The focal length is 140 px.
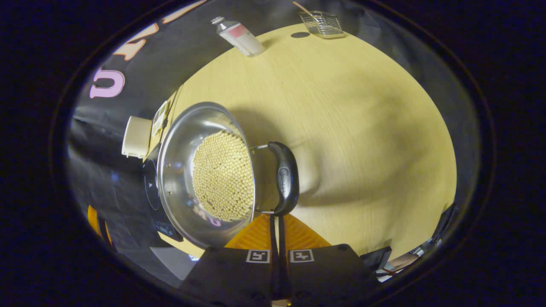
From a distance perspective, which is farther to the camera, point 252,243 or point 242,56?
point 242,56

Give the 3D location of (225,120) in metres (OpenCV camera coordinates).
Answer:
(-0.087, -0.074, 0.229)

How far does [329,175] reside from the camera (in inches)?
6.78

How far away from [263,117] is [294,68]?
13.6cm

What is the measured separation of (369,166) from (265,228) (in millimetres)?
153

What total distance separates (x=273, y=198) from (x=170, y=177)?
25.5cm

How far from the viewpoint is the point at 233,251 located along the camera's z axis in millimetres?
61

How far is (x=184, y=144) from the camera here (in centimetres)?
27.0

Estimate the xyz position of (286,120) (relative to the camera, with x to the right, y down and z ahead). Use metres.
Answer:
(0.020, -0.067, 0.212)

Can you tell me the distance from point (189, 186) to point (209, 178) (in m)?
0.080

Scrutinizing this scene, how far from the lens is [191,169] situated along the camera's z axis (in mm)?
286

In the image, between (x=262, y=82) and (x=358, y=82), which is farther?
(x=262, y=82)

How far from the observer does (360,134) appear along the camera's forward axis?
0.528 ft

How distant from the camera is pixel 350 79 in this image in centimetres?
17.1

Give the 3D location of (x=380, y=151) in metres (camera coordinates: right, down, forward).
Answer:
(0.145, -0.009, 0.145)

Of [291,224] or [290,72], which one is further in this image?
[290,72]

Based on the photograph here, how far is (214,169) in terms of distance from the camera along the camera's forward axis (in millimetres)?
255

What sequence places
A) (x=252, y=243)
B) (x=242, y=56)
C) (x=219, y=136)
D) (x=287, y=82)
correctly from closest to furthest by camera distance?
(x=252, y=243)
(x=287, y=82)
(x=219, y=136)
(x=242, y=56)

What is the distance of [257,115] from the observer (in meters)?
0.237

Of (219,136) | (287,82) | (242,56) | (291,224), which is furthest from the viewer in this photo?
(242,56)

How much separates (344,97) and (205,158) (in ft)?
0.965

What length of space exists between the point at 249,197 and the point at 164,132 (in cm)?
51.1

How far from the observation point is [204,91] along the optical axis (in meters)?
0.340
